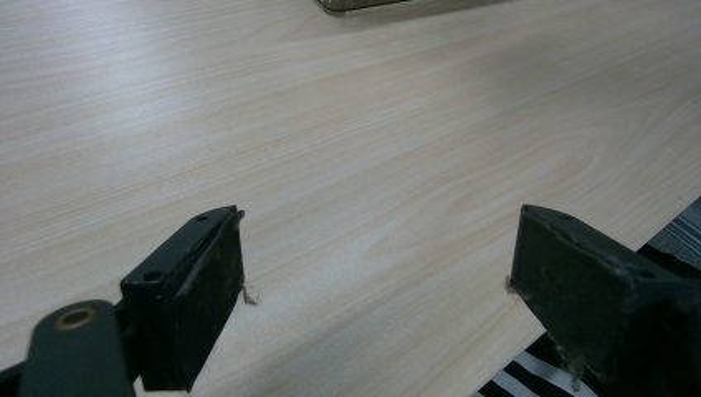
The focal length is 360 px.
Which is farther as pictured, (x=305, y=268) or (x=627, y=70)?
(x=627, y=70)

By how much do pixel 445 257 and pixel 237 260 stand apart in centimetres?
10.4

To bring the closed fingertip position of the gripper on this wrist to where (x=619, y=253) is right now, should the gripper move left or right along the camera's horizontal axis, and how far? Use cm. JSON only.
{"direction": "right", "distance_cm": 4.2}

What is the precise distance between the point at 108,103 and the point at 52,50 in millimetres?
65

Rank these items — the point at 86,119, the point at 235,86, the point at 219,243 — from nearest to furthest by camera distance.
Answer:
the point at 219,243 < the point at 86,119 < the point at 235,86

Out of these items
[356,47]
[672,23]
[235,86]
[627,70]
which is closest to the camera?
[235,86]

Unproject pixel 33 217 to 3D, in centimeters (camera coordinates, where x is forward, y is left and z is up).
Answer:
(15.2, 13.5, -0.8)

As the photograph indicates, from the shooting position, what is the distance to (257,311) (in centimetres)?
14.1

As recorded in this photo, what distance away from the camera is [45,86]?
200mm

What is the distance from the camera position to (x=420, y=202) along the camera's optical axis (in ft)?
0.607

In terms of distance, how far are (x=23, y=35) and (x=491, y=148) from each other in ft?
0.985

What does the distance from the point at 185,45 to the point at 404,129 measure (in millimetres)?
158

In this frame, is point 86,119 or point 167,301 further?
point 86,119

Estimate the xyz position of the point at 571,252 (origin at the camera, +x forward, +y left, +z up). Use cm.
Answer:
(7.5, -4.6, -1.1)

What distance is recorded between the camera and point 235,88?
0.220 meters

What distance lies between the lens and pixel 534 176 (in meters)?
0.208

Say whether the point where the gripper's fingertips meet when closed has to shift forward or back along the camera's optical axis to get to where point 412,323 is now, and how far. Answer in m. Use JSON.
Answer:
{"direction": "forward", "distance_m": 0.033}

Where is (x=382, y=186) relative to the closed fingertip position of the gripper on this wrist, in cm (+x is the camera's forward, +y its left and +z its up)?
(7.5, -0.7, 1.4)

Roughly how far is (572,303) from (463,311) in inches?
3.19

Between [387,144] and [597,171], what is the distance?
0.131 meters

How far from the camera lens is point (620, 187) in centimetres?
21.2

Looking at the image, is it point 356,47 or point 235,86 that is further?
point 356,47

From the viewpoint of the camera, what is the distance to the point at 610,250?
0.070 meters

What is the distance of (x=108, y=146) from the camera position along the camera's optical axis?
0.180m

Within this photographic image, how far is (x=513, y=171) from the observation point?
208 millimetres

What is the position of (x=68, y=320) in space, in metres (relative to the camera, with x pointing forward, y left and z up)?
(0.061, 0.048, -0.021)

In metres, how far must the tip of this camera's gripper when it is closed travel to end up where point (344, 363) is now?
0.059
